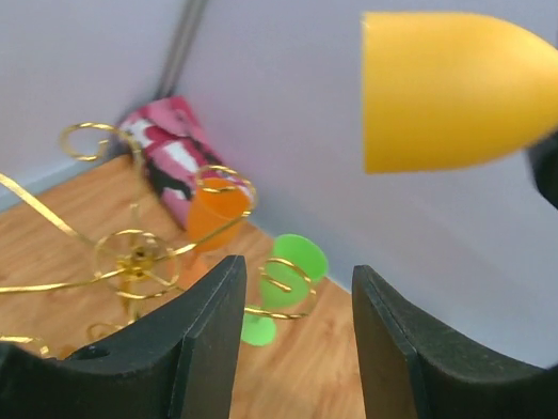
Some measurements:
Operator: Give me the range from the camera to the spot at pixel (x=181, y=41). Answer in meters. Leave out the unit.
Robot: 0.855
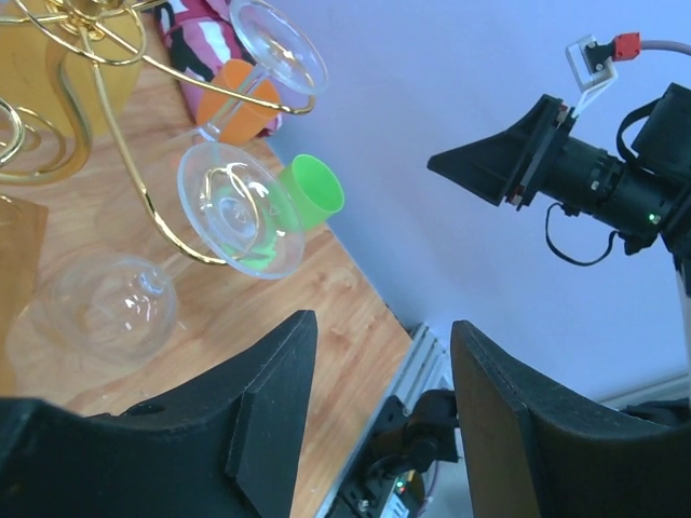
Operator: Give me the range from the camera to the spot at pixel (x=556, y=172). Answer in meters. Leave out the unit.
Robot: 0.392
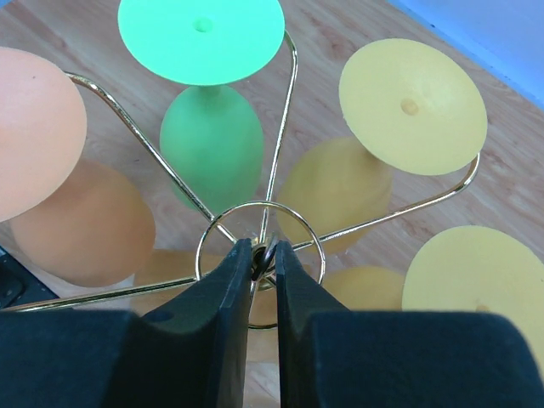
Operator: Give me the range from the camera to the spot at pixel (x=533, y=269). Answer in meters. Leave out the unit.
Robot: 0.155
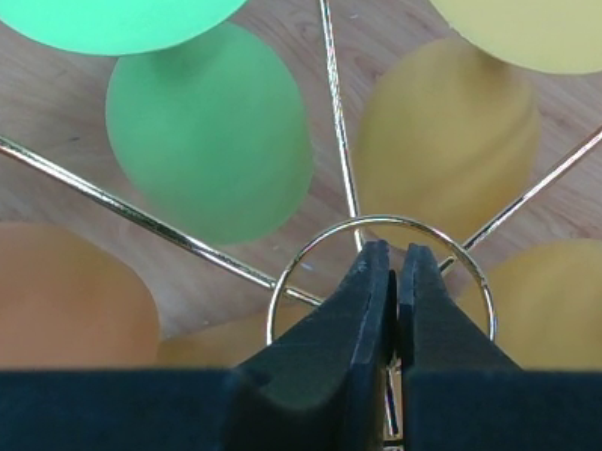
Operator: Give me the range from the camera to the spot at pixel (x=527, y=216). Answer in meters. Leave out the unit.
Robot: 0.503
